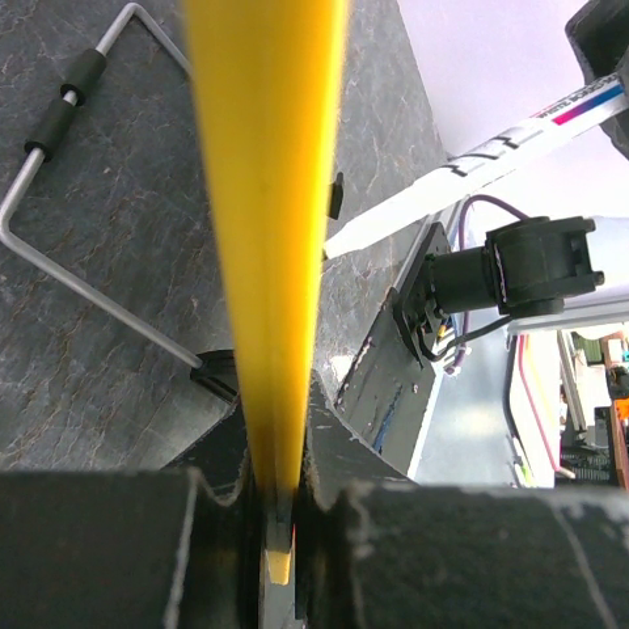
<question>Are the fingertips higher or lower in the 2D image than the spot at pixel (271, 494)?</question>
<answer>higher</answer>
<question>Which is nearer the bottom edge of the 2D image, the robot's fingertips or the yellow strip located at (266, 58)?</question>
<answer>the robot's fingertips</answer>
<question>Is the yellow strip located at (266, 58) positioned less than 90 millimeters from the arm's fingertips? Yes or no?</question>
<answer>no</answer>
